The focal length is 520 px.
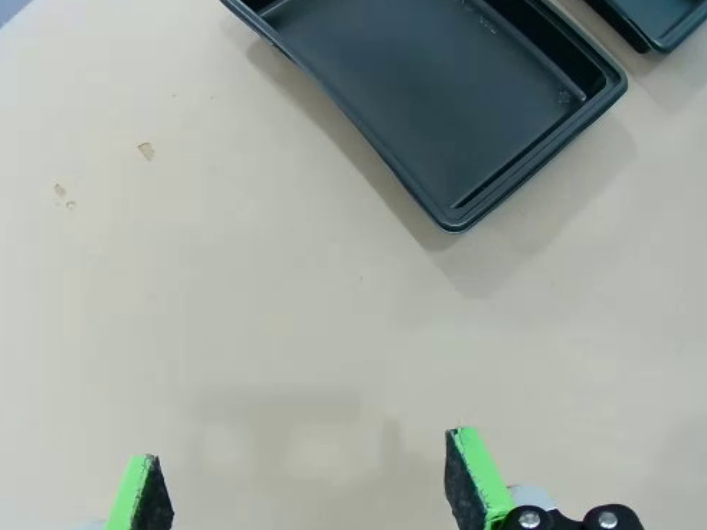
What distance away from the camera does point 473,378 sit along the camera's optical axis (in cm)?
24.4

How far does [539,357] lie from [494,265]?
51 millimetres

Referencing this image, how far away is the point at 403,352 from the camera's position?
0.811 ft

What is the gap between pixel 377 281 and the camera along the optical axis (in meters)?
0.254

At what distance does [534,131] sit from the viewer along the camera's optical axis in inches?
10.51

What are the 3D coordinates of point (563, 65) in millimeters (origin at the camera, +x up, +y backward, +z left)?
(116, -271, -123)

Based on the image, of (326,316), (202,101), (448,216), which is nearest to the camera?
(448,216)

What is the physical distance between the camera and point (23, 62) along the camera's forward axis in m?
0.290

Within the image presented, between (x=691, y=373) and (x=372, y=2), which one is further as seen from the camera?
(x=372, y=2)

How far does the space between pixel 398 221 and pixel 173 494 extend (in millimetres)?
180

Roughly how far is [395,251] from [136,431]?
0.161 metres

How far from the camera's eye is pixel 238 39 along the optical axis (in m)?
0.285

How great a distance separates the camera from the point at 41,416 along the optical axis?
242 mm

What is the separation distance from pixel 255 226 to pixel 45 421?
159 mm

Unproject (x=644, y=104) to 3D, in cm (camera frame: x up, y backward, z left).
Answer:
(9.9, -27.4, -17.7)

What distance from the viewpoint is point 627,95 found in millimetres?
275

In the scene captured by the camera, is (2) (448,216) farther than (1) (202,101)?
No

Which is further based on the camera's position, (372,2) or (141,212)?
(372,2)

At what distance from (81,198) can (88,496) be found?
166 mm

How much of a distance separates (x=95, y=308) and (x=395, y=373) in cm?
16.0

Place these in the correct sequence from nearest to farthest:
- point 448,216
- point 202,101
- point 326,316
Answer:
1. point 448,216
2. point 326,316
3. point 202,101

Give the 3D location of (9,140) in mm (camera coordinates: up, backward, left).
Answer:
(84, -277, 218)

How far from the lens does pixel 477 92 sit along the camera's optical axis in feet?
0.894
